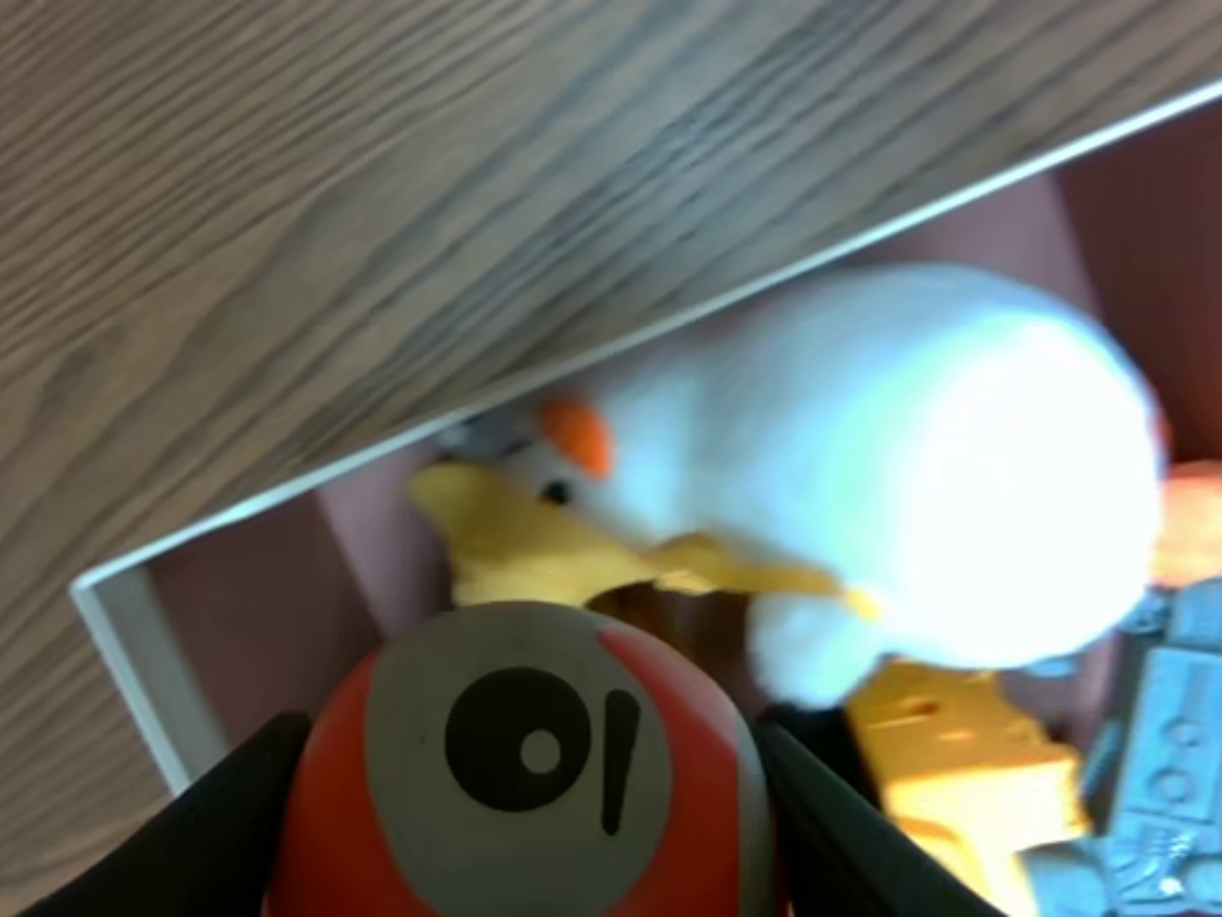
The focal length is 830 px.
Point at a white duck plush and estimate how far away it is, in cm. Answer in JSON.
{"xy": [884, 429], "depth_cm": 13.2}
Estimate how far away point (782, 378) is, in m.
0.140
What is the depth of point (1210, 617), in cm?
14.1
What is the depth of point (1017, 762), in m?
0.148
